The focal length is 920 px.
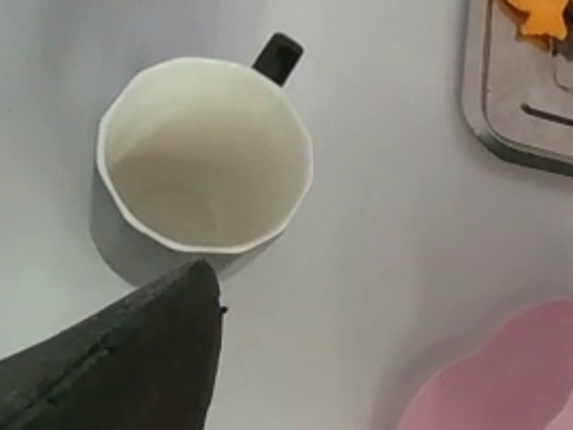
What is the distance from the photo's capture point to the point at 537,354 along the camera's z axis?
48.5 centimetres

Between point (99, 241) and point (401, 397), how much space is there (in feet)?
0.558

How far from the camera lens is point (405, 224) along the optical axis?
512 millimetres

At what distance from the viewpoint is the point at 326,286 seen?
49.0 cm

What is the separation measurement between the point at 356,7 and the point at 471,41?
2.92 inches

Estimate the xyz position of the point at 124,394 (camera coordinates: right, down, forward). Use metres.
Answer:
(-0.018, 0.021, 0.117)

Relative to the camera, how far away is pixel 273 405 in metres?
0.465

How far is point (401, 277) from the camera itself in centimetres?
50.1

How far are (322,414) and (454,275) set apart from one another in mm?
107

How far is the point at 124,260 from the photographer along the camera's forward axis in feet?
1.354

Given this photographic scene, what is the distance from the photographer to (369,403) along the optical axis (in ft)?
1.561

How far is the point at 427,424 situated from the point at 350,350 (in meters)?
0.056

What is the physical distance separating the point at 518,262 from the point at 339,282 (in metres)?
0.110

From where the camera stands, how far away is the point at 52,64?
49.1 centimetres

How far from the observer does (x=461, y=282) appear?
0.509 metres

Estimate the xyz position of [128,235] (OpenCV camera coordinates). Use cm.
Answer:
(-5.8, 0.7, 37.9)

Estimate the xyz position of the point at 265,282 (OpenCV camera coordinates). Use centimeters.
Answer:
(-0.8, 3.4, 48.3)
